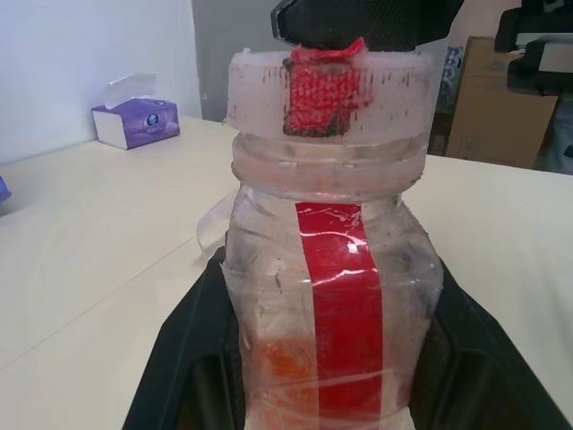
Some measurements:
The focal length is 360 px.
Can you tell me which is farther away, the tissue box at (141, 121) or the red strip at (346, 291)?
The tissue box
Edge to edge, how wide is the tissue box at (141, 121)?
Approx. 8cm
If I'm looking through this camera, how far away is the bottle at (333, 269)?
Approx. 6cm
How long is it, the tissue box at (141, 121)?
Approx. 14cm
